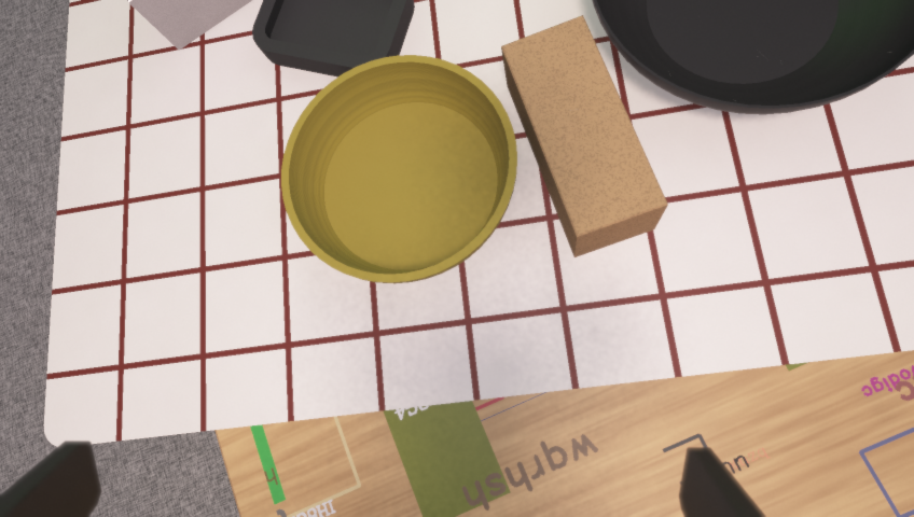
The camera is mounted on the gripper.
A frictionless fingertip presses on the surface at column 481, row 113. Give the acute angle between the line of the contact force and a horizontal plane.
19°

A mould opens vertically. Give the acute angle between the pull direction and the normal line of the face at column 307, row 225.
77°

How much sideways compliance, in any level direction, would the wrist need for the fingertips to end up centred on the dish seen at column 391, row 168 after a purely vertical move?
5.9 inches

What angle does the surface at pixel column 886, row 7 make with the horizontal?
43°

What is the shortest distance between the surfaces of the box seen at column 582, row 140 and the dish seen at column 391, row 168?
0.3 inches

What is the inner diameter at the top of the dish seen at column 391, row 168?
4.9 inches

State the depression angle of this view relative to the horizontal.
74°

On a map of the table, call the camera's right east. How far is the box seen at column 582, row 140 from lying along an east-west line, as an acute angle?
72°

